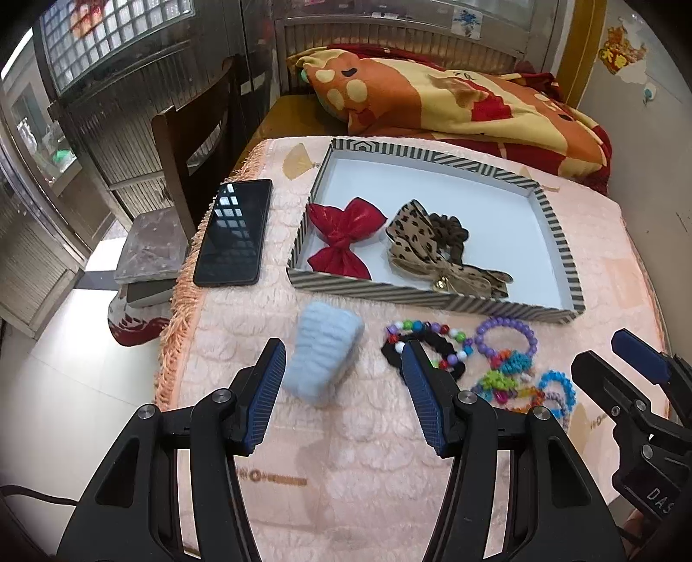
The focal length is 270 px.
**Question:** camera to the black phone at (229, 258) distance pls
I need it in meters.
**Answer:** About 0.266 meters.

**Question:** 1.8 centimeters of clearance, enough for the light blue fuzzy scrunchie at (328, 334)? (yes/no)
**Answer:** No.

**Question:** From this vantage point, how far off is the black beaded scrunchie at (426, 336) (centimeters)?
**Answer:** About 22.4 centimeters.

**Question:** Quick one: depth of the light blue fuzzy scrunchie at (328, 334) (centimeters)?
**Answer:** About 19.4 centimeters.

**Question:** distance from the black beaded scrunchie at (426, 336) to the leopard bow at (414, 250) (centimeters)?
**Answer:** About 8.3 centimeters.

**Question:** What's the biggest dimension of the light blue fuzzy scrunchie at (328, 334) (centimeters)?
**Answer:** About 7.6 centimeters.

